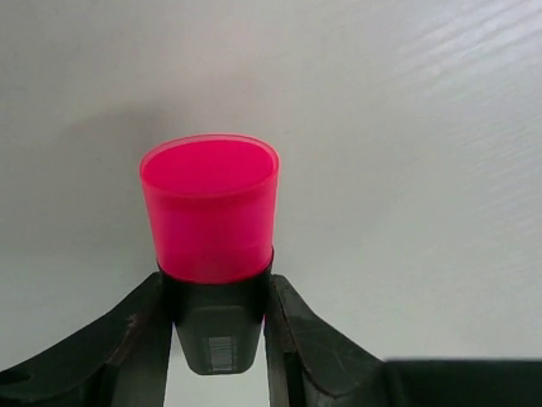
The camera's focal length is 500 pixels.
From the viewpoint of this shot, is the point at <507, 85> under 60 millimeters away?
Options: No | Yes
No
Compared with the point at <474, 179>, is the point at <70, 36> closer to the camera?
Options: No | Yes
Yes
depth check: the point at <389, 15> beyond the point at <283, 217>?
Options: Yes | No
No
